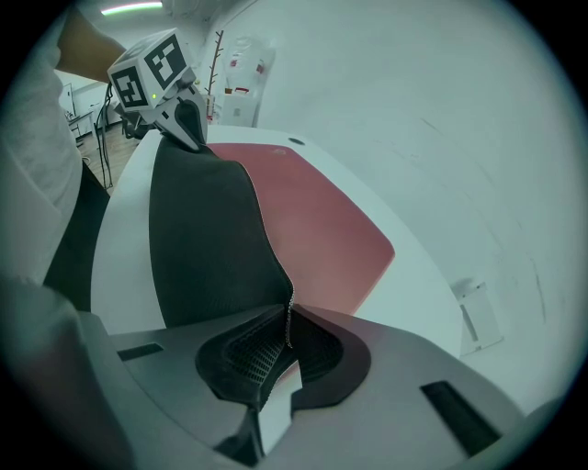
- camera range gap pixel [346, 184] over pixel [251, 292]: 242 millimetres.
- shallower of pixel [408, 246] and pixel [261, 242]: Pixel [261, 242].
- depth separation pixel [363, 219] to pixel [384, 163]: 191 millimetres.
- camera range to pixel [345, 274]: 161 millimetres.
